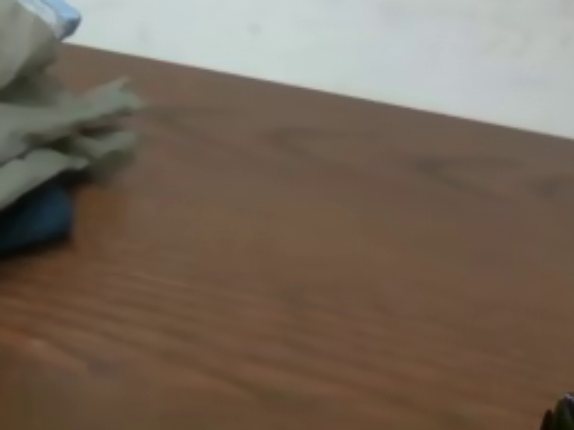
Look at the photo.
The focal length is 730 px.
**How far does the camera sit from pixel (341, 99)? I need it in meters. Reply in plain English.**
Looks like 0.620 metres.

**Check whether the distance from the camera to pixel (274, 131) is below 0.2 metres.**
nope

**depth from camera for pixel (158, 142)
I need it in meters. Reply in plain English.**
The depth is 0.487 metres.

